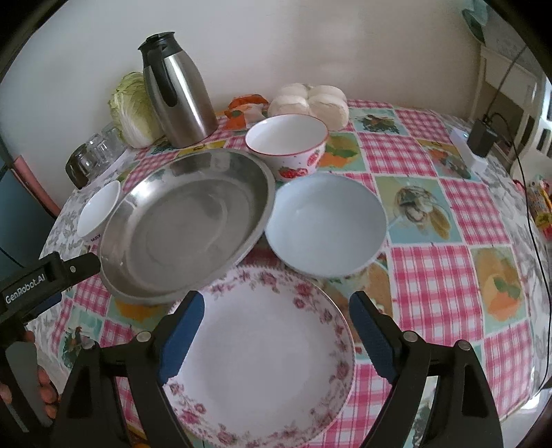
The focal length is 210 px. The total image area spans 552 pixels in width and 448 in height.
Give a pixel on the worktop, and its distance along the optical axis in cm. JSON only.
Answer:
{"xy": [431, 262], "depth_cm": 19.1}

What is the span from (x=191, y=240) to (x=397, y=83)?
0.602 m

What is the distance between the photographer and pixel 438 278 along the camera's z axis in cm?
17.9

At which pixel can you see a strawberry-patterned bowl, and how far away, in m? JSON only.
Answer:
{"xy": [290, 145], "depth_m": 0.300}

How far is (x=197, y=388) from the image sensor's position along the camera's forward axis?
154mm

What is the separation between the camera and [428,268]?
0.618 feet

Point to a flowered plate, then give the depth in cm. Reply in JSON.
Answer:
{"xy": [262, 362], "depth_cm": 16.8}

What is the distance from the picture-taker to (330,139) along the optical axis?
0.327 meters

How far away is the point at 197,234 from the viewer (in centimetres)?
22.6

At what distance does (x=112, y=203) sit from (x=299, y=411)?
41.4cm

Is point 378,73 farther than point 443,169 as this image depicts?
Yes

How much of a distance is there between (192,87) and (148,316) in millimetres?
408

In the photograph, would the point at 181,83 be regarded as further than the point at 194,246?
Yes

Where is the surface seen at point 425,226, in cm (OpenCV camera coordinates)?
(18.7, -1.3, 21.6)

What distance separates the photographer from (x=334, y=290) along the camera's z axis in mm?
198

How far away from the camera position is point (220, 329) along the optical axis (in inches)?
7.43

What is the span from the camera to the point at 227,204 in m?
0.242

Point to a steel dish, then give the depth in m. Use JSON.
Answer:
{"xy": [186, 221], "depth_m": 0.241}

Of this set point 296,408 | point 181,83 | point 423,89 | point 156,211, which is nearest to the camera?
point 296,408

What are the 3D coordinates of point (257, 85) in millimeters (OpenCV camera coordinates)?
(-46, -395, 451)

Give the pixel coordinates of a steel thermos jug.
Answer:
(179, 93)

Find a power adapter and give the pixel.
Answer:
[483, 138]

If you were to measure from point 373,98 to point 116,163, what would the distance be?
723mm
